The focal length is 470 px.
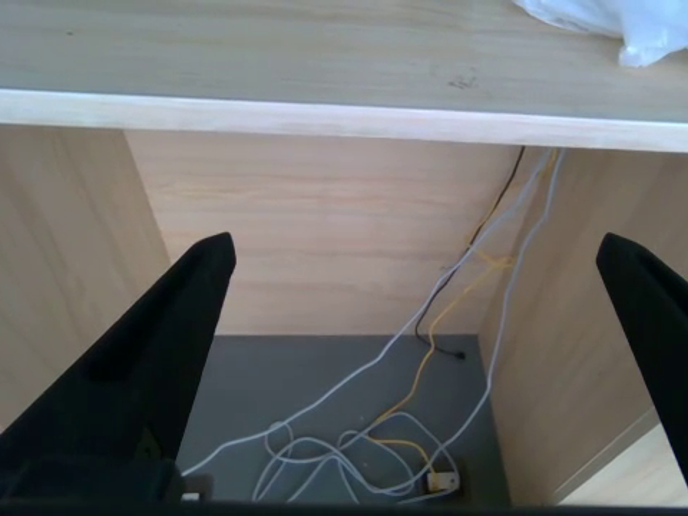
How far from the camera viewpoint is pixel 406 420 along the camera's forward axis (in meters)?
1.111

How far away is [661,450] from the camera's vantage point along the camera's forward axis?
2.009 feet

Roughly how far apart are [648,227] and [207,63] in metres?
0.559

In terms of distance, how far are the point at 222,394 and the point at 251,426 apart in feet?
0.368

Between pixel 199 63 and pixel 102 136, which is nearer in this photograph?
pixel 199 63

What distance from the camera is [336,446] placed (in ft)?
3.554

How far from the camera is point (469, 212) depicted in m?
0.953

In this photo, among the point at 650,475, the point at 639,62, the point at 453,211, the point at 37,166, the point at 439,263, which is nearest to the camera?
the point at 639,62

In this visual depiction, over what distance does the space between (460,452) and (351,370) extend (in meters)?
0.323

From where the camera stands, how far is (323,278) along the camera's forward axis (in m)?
1.105

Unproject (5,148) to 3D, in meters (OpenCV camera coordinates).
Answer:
(-0.356, -0.115, 0.538)

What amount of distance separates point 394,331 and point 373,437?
284 mm

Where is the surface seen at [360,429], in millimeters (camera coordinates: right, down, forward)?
(42, 402, 1104)

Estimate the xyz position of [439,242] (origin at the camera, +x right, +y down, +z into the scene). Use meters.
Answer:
(0.209, -0.031, 1.016)

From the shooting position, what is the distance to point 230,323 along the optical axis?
48.53 inches

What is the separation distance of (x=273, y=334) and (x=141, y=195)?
20.25 inches

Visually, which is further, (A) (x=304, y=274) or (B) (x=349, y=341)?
(B) (x=349, y=341)

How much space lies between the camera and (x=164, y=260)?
39.89 inches

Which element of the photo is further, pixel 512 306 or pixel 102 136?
pixel 512 306

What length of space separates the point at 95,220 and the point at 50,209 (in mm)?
108

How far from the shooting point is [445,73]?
28.7 centimetres

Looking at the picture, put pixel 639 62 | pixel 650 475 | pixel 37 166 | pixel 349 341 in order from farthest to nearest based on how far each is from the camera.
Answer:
pixel 349 341 → pixel 650 475 → pixel 37 166 → pixel 639 62

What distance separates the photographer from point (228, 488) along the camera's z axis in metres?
1.037
